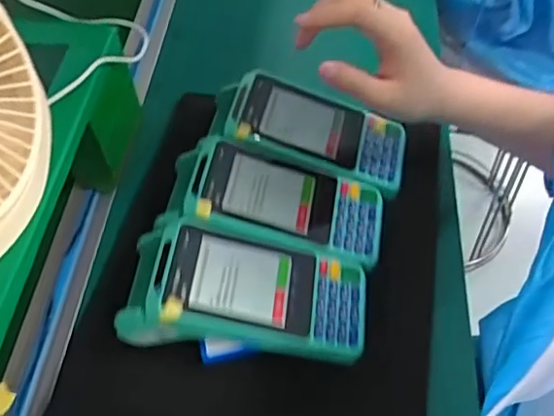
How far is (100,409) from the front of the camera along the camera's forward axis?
40.9cm

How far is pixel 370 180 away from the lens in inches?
18.80

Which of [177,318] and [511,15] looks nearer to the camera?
[177,318]

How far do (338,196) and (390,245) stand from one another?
5.8 cm

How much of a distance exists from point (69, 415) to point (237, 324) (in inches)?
5.28

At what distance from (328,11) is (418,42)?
0.07m

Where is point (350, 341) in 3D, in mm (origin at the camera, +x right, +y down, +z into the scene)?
(50, 92, 400)

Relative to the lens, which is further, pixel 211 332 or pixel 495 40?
pixel 495 40

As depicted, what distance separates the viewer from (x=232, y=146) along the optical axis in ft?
1.49

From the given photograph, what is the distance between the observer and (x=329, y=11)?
1.209 feet

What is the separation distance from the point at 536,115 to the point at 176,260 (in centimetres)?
30.3

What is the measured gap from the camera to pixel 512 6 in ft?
2.32

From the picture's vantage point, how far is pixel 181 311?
380mm

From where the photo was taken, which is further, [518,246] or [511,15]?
[518,246]

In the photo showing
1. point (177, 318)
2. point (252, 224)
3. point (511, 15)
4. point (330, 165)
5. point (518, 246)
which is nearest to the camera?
point (177, 318)

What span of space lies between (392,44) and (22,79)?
233 millimetres

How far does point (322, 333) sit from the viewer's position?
1.291 ft

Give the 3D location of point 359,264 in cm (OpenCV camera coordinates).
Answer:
(6.1, 4.2, 43.4)

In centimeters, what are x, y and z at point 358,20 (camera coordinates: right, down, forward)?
(5.3, -12.3, 38.2)

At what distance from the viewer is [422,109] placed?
17.25 inches

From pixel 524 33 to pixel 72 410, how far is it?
665mm

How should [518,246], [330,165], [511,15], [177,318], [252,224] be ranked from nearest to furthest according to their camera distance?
[177,318] → [252,224] → [330,165] → [511,15] → [518,246]

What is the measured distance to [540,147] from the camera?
0.48 meters
